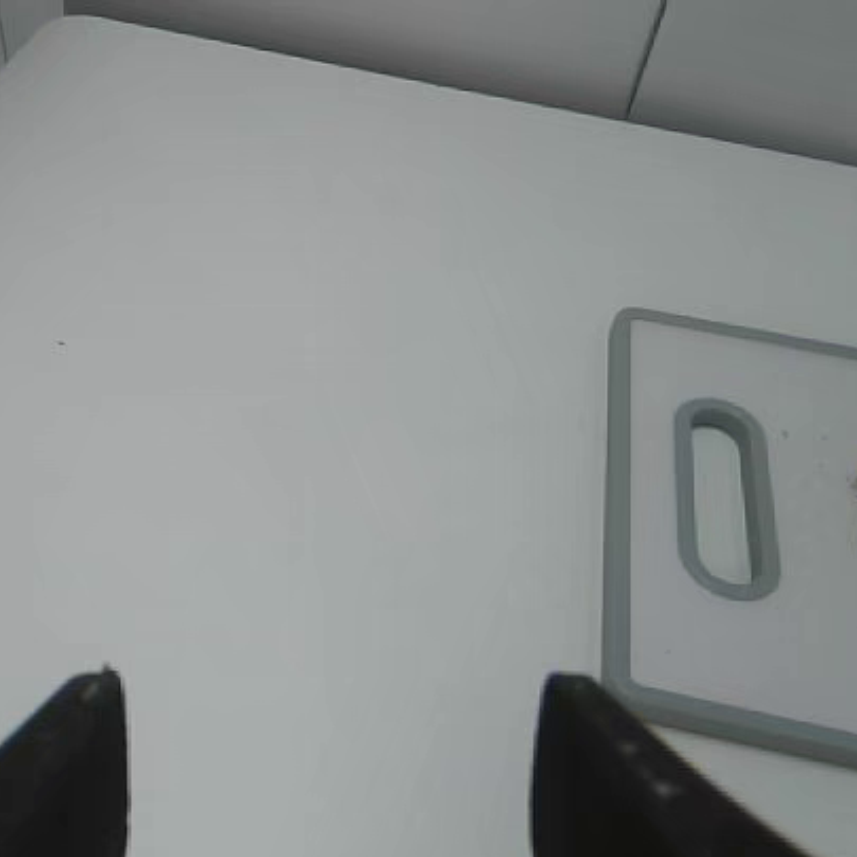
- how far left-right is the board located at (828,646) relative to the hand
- Right 0.195 meters.
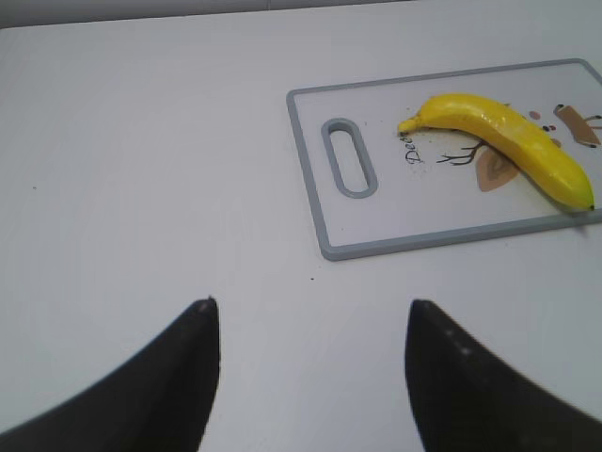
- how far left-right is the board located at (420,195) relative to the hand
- Right 0.105 meters.
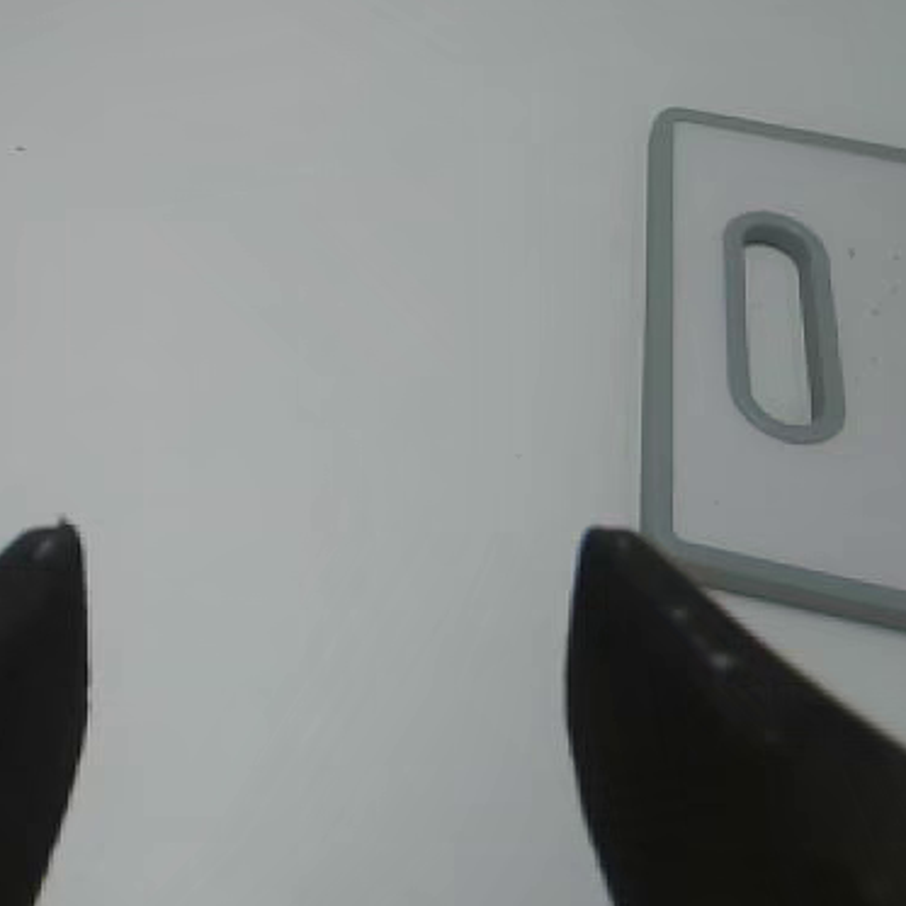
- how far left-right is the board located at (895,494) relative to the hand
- Right 0.194 meters.
